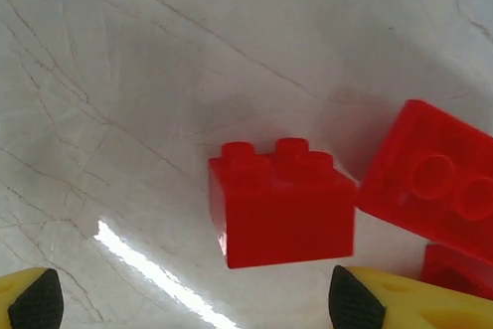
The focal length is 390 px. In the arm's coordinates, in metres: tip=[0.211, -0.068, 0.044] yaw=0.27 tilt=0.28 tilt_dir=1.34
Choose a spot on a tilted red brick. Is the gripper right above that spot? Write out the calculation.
Tilted red brick: at (441, 179)
Where the gripper would land: (181, 232)
Error right in the image ≈ 0.066 m
Error up in the image ≈ 0.022 m
Image right, in the arm's axes = (cos(yaw), sin(yaw)) = (cos(0.27), sin(0.27)) = (0.964, 0.267)
Image up, in the arm's axes = (-sin(yaw), cos(yaw)) = (-0.267, 0.964)
Move = error right × image right + error up × image up = 0.066 × (0.964, 0.267) + 0.022 × (-0.267, 0.964) = (0.058, 0.039) m
New position = tip + move = (0.211, -0.068) + (0.058, 0.039) = (0.269, -0.029) m
Length of the move = √(0.058² + 0.039²) = 0.070 m
Lined up (within 0.02 m)? 0.070 ≥ 0.02, so no
